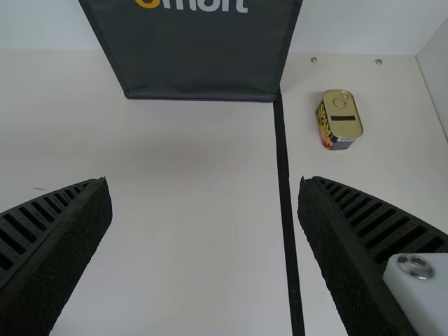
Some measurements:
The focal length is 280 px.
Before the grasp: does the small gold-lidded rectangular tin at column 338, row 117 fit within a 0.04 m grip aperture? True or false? false
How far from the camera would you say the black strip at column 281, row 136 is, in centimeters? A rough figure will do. 50 cm
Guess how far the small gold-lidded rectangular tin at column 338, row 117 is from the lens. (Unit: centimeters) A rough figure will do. 47 cm
